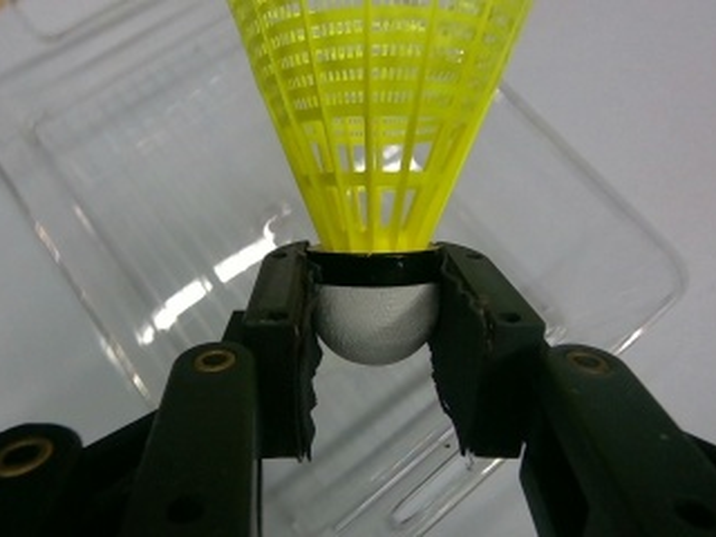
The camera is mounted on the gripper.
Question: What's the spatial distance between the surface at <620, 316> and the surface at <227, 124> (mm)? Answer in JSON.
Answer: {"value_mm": 215}

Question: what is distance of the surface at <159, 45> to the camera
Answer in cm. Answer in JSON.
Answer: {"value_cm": 26.2}

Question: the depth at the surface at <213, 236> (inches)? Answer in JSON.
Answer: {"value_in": 9.1}

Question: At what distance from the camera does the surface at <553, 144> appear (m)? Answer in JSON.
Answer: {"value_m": 0.259}

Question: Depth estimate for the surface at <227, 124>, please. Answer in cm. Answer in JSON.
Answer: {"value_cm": 25.0}

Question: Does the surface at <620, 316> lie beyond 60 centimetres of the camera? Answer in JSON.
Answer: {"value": false}

